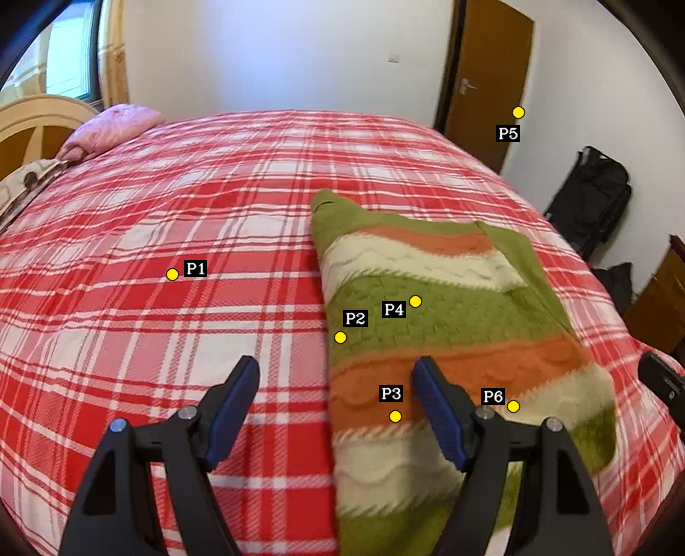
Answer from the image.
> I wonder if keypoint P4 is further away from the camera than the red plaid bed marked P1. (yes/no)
no
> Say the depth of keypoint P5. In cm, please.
159.2 cm
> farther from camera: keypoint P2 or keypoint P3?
keypoint P2
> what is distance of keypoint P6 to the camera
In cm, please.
11.1 cm
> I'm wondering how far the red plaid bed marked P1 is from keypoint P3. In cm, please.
22.4 cm
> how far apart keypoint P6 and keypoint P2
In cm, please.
10.9 cm
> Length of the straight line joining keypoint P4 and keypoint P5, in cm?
283.0 cm
